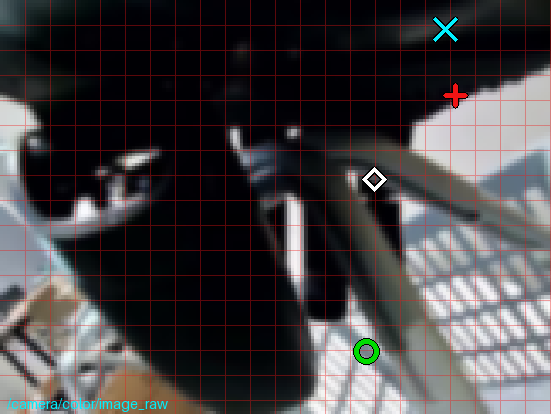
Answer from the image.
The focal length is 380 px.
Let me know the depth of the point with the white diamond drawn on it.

Around 9.0 centimetres.

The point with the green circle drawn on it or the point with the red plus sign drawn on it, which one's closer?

Closer: the point with the red plus sign drawn on it

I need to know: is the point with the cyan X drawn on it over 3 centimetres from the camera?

yep

